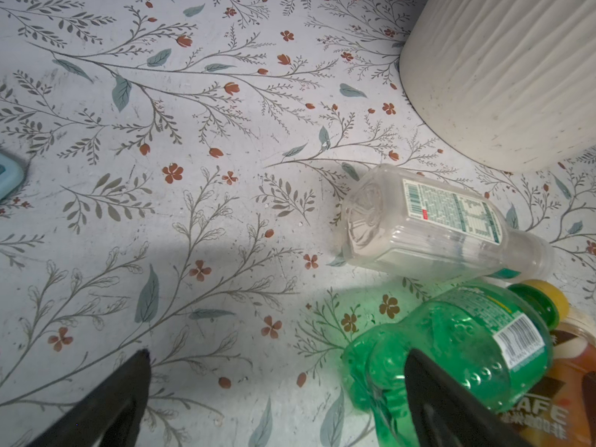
If this photo is mirrored horizontally, which side of the square bottle at <437, 227> will the brown bottle at <576, 369> be on, right or left? Return JSON. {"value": "left"}
Suppose the image is a map with north at the bottom. Is the square bottle at <437, 227> north of the brown bottle at <576, 369>? Return JSON. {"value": "no"}
When a scanner sweeps this picture from top to bottom, does it reach the green yellow-capped bottle at <456, 347> later than the square bottle at <437, 227>? Return JSON. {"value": "yes"}
If the square bottle at <437, 227>'s image x-coordinate (increasing rightward) were mistakenly reported using the brown bottle at <576, 369>'s, would the value be too small or too large? Return JSON. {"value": "too large"}
